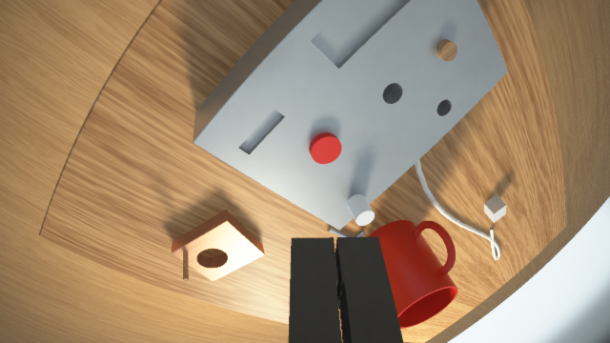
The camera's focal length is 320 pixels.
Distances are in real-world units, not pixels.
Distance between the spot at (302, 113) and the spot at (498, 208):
37.1 centimetres
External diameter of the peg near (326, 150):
2.3 centimetres
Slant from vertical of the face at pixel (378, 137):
90 deg
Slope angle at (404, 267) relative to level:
90 deg
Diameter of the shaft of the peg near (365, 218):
1.7 centimetres
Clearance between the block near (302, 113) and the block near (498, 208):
24.2 centimetres
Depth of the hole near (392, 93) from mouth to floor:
1.5 centimetres
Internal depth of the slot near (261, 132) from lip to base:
0.4 centimetres
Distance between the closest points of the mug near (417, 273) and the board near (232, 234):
13.4 centimetres
